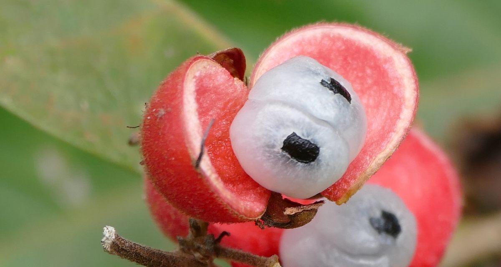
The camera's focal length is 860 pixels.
[INFO] gripper opening for the white aril at (x=299, y=128): 0.010 metres
[INFO] longest side of the split open fruit capsule at (x=279, y=121): 0.022 metres
